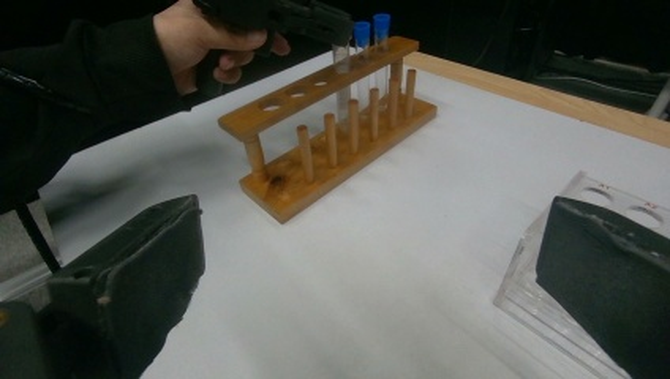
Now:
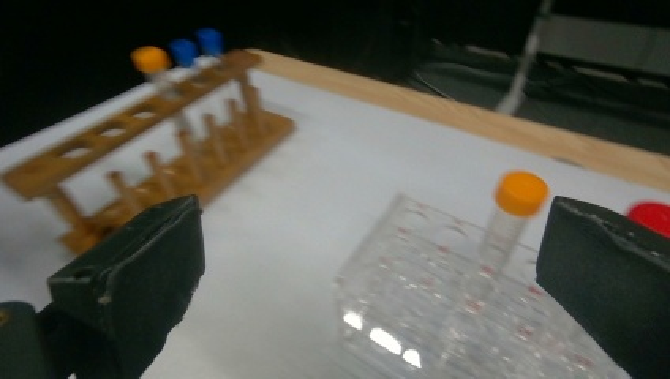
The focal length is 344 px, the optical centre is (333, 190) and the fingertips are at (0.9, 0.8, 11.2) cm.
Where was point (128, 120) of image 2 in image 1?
[311, 87]
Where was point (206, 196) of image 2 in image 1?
[358, 164]
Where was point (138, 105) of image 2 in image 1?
[320, 75]
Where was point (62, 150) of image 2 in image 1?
[265, 105]
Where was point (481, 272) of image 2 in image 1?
out of view
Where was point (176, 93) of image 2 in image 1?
[348, 69]
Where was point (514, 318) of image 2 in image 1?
out of view
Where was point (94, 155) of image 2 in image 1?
[283, 112]
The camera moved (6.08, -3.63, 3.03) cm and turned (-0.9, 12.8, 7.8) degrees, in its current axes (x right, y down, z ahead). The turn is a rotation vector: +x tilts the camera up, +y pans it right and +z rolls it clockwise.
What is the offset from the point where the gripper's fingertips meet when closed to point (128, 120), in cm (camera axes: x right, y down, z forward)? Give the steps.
Match in image 1: (311, 87)
Lens distortion: small
Without the rotation = (311, 87) rotated by (0.9, -12.8, -7.8) degrees = (216, 86)
Shift in x = 216 - 128 = 88 px
Pixels from centre = 216 - 333 = -117 px
Depth = (focal length × move right - pixels from centre × move ahead) / shift = (344 × 6.08 - (-117) × 3.03) / 88 = (2091.52 - (-354.51)) / 88 = 2446.03 / 88 = 27.8 cm
Right of the camera = (x - centre x) × depth / focal length = (128 - 333) × 27.8 / 344 = -16.6 cm
Down from the camera = (y - centre y) × depth / focal length = (120 - 190) × 27.8 / 344 = -5.7 cm
Offset = (right, down, depth) - fingertips = (-16.6, -5.7, 27.8) - (0.9, 0.8, 11.2) = (-17.5, -6.5, 16.6) cm
Is that point where the fingertips would close? no
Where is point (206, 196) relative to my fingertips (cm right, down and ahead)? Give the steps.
Match in image 1: (358, 164)
Lens distortion: small
Without the rotation = (358, 164) rotated by (0.9, -12.8, -7.8) degrees = (277, 160)
Shift in x = 277 - 206 = 71 px
Pixels from centre = 277 - 333 = -56 px
Depth = (focal length × move right - pixels from centre × move ahead) / shift = (344 × 6.08 - (-56) × 3.03) / 71 = (2091.52 - (-169.68)) / 71 = 2261.2 / 71 = 31.8 cm
Right of the camera = (x - centre x) × depth / focal length = (206 - 333) × 31.8 / 344 = -11.7 cm
Down from the camera = (y - centre y) × depth / focal length = (196 - 190) × 31.8 / 344 = 0.6 cm
Offset = (right, down, depth) - fingertips = (-11.7, 0.6, 31.8) - (0.9, 0.8, 11.2) = (-12.6, -0.2, 20.6) cm
Is that point where the fingertips would close? no
